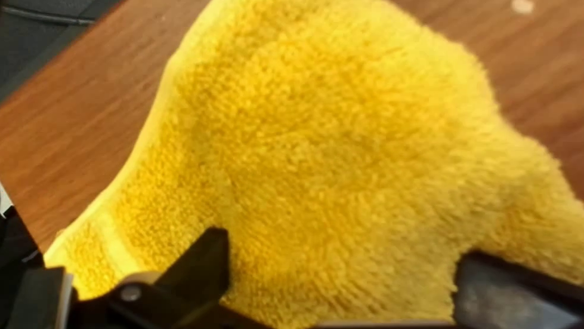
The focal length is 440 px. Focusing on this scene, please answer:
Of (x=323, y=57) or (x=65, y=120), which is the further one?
(x=65, y=120)

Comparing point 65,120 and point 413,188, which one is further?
point 65,120

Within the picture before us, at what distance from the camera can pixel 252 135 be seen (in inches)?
5.73

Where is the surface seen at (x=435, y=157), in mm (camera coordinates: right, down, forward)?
(42, -2, 134)

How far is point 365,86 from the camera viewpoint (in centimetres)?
13.7

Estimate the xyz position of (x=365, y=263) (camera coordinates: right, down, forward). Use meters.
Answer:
(0.022, 0.030, 0.136)

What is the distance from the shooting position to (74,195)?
0.567 feet

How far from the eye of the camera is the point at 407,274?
13.6 cm

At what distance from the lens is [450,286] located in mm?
137

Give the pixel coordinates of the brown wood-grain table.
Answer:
(561,73)

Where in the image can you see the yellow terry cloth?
[328,127]

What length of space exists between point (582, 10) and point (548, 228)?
2.40 inches

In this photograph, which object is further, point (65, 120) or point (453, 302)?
point (65, 120)

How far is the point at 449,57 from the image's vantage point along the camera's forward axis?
0.136 m

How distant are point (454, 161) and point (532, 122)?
2.5cm

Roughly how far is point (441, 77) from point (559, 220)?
0.171 feet

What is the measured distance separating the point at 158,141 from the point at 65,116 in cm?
4.7

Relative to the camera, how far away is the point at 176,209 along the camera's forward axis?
0.151 meters

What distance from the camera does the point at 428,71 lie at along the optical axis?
13.6cm
